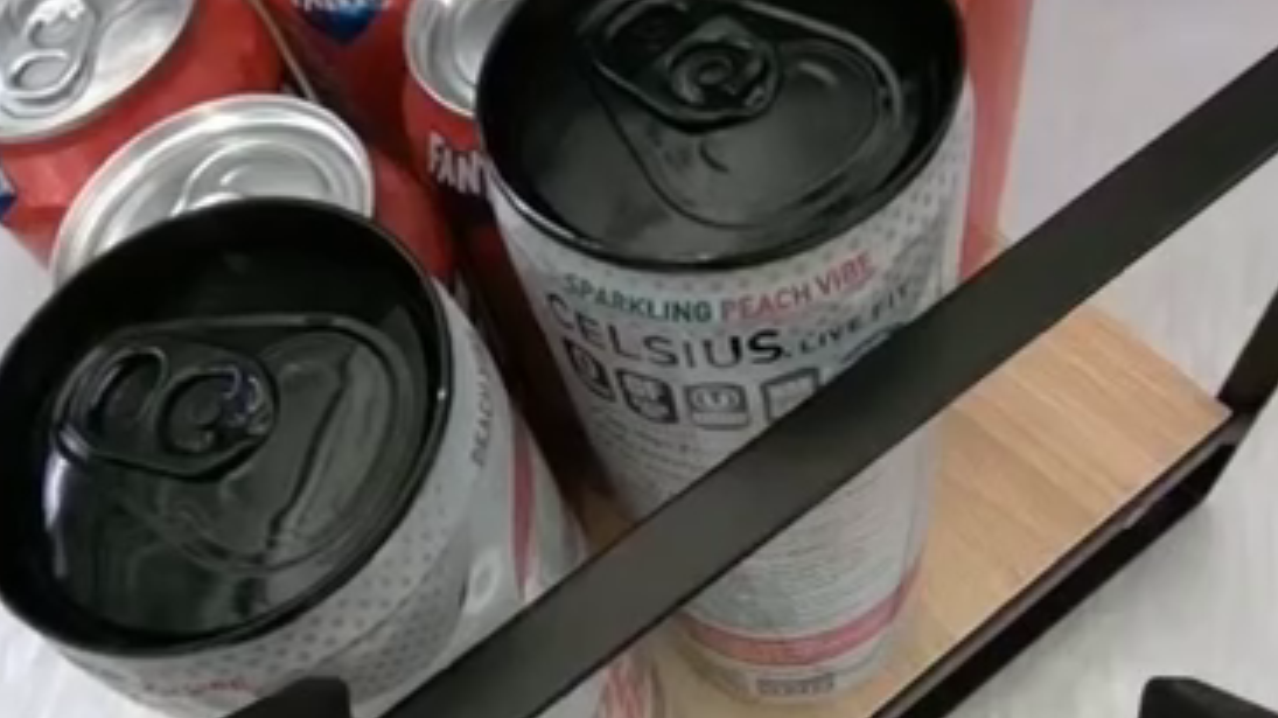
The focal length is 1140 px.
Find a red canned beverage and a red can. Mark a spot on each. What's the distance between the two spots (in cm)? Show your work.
Red canned beverage: at (96, 36), depth: about 20.2 cm
Red can: at (257, 145), depth: about 18.0 cm
Gap across the image: about 4.5 cm
Depth gap = 20.2 - 18.0 = 2.2 cm
Total distance = sqrt(gap across the image^2 + depth gap^2) = sqrt(4.5^2 + 2.2^2) = 5.0 cm
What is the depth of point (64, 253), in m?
0.18
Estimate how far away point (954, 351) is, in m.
0.13
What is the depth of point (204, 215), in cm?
12.8
